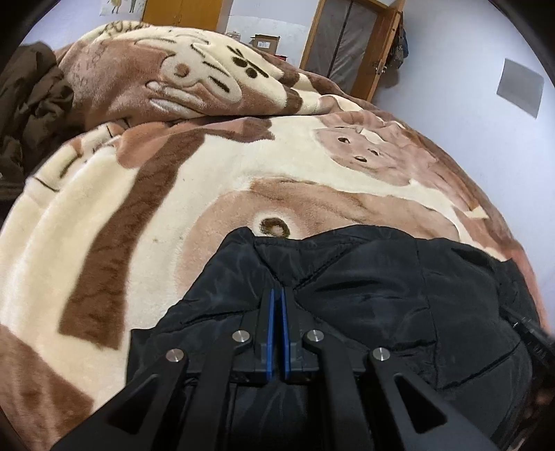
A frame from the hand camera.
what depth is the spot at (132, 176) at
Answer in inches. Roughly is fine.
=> Around 9 in.
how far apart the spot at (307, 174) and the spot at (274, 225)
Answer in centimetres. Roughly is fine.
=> Around 13 cm.
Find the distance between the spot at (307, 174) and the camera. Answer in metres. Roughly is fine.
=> Around 0.30 m.
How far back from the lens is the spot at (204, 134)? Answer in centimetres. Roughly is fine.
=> Around 32 cm.
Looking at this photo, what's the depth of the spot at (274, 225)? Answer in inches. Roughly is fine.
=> Around 9 in.
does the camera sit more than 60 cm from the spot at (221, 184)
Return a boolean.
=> False
